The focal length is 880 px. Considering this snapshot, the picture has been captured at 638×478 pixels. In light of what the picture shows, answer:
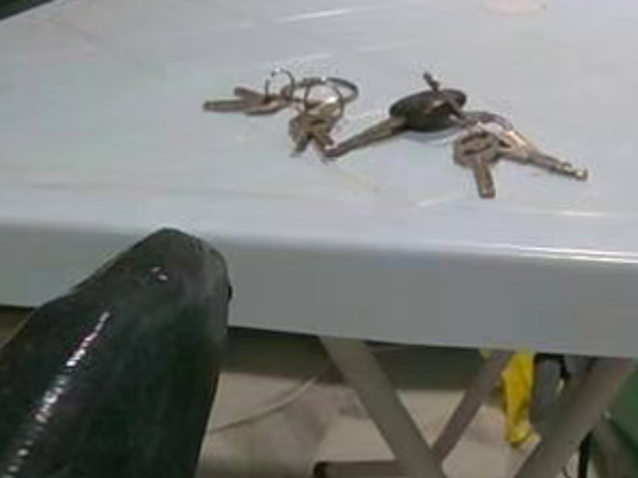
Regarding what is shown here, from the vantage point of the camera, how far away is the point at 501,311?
0.321m

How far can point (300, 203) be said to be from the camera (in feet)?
1.197

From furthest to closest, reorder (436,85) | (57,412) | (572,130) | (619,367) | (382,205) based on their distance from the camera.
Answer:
(619,367)
(436,85)
(572,130)
(382,205)
(57,412)

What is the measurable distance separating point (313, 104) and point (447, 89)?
0.075 meters

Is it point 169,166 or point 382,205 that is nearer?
point 382,205

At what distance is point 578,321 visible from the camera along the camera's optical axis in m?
0.313

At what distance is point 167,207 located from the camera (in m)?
0.371

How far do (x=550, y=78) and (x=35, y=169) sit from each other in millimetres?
271

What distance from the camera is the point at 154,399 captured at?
80 mm

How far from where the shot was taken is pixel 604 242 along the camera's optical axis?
0.312 meters

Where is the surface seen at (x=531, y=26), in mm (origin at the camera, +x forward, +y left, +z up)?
(597, -148, 149)

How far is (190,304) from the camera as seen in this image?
0.093 m

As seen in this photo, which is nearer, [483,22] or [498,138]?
[498,138]

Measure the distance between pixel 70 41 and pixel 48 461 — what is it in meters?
0.605

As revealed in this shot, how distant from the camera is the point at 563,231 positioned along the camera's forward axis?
0.321 m

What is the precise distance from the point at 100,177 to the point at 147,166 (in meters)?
0.021

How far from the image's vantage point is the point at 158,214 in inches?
14.37

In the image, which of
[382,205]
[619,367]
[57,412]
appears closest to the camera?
[57,412]

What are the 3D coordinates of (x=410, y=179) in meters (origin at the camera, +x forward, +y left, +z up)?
(0.374, -0.040, 0.026)

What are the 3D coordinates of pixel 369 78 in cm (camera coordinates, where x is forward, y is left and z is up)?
(50.1, -2.9, 9.2)

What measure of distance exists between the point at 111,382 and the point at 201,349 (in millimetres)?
22

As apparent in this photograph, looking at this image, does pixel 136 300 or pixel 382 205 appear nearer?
pixel 136 300

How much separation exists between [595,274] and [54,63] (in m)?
0.398
